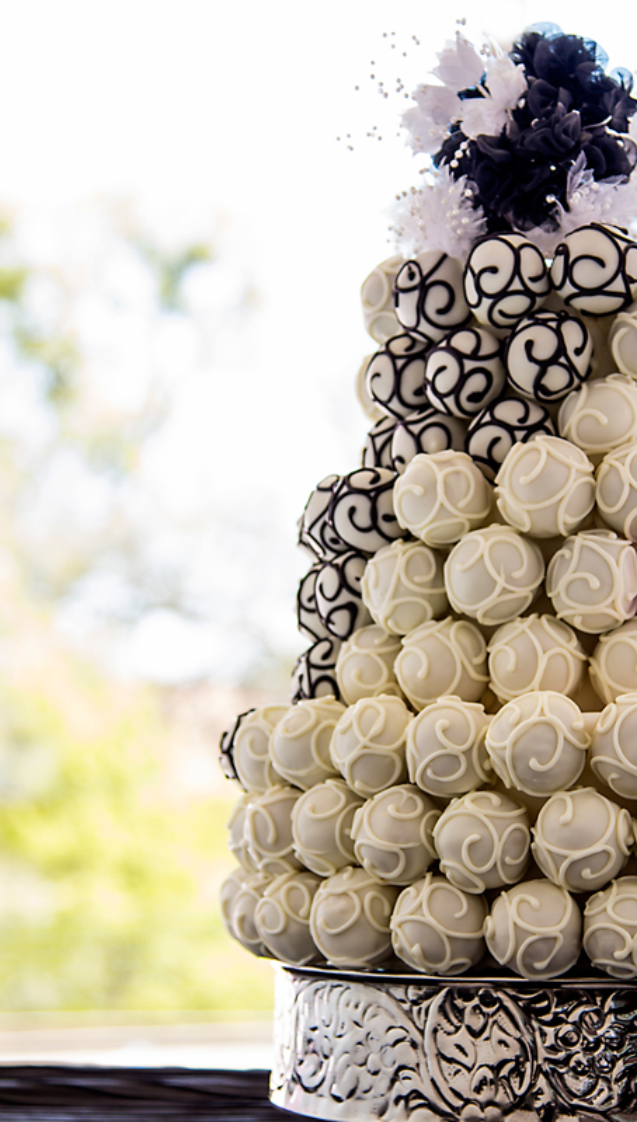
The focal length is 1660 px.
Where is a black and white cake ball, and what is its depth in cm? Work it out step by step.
Pixel: (549, 355)
Opposite edges: (525, 396), (571, 314)
Apparent size = √((571 - 525)² + (396 - 314)²) = 94 px
True size ≈ 3.8 cm
Depth = focal length × true size / apparent size = 1660 × 3.8 / 94 = 67.1 cm
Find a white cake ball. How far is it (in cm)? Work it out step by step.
Pixel: (535, 930)
Opposite edges: (510, 888), (561, 974)
Apparent size = √((561 - 510)² + (974 - 888)²) = 100 px
True size ≈ 3.7 cm
Depth = focal length × true size / apparent size = 1660 × 3.7 / 100 = 61.4 cm
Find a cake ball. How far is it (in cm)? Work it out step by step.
Pixel: (396, 835)
Opposite edges: (387, 882), (404, 783)
Apparent size = √((404 - 387)² + (882 - 783)²) = 100 px
True size ≈ 4.0 cm
Depth = focal length × true size / apparent size = 1660 × 4.0 / 100 = 66.4 cm
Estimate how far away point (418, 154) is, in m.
0.77
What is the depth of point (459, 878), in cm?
63.4
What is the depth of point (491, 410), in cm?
69.1
